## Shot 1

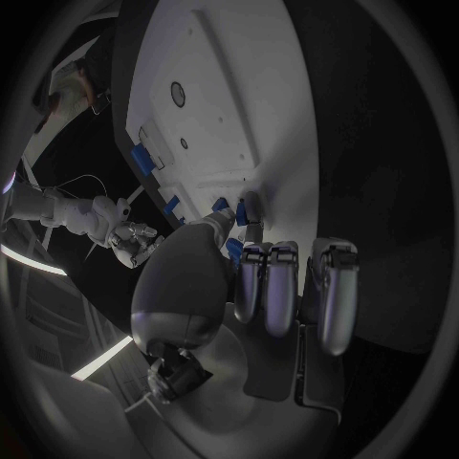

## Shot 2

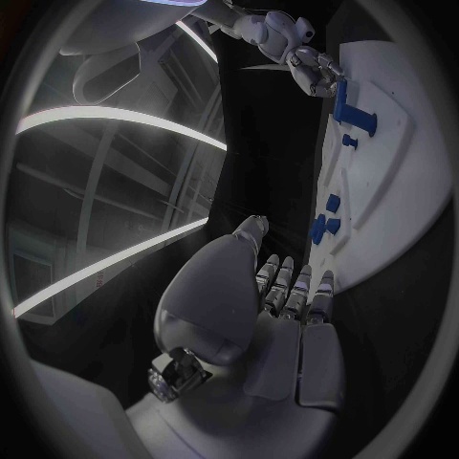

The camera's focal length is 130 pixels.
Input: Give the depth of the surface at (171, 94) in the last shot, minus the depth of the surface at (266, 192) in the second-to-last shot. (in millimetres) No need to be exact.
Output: 1679
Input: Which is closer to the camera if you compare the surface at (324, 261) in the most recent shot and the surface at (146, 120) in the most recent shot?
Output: surface at (324, 261) in the most recent shot
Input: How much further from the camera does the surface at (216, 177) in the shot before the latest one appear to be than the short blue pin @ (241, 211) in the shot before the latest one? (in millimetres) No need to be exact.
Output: 23
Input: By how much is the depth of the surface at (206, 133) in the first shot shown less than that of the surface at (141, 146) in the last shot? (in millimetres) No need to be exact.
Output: 1456
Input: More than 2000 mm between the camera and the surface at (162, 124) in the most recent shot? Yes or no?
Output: No
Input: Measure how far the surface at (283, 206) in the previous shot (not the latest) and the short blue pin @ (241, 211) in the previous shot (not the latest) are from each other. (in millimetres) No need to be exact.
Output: 39
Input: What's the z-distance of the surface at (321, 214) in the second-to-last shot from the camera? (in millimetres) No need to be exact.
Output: 88
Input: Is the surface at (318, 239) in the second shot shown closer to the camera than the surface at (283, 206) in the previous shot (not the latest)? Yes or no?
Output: No
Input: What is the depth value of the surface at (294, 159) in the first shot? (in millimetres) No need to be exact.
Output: 75
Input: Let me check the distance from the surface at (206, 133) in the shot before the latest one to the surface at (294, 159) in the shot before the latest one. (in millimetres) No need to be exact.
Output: 76
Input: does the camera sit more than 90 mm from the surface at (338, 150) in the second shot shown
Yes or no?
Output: Yes
